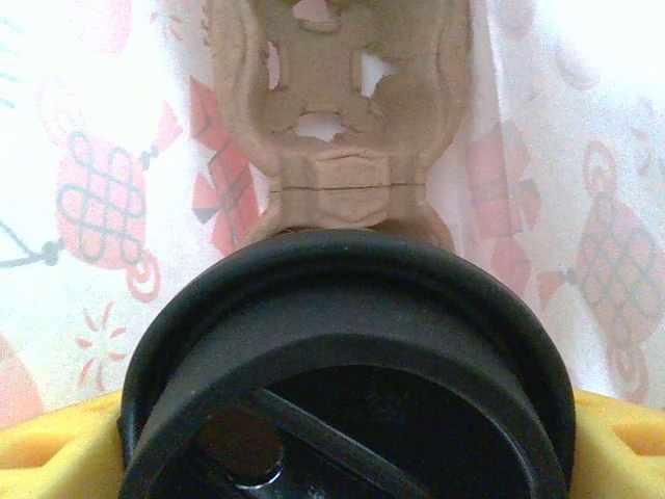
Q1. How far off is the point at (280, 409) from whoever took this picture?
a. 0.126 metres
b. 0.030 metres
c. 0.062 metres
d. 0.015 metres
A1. c. 0.062 metres

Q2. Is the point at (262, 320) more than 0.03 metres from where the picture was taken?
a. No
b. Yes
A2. b. Yes

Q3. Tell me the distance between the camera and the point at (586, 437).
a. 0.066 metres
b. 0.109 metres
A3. a. 0.066 metres

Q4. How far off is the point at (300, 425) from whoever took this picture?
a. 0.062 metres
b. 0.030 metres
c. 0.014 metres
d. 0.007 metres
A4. a. 0.062 metres

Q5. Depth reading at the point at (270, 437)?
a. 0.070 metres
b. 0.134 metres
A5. a. 0.070 metres

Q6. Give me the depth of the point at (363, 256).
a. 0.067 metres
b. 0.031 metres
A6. a. 0.067 metres

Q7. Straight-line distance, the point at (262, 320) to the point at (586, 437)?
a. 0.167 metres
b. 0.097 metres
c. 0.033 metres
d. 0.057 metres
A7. d. 0.057 metres

